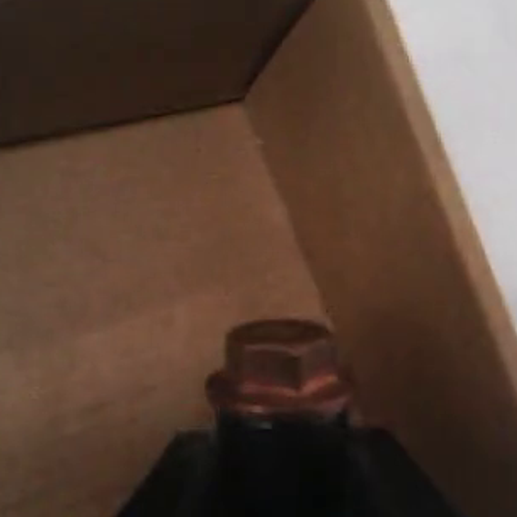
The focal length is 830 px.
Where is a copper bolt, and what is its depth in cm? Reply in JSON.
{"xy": [281, 369], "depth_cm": 10.3}
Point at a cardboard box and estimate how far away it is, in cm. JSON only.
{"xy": [139, 157], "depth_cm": 16.3}
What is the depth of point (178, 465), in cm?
10.2
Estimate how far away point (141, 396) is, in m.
0.153
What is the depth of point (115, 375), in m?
0.153
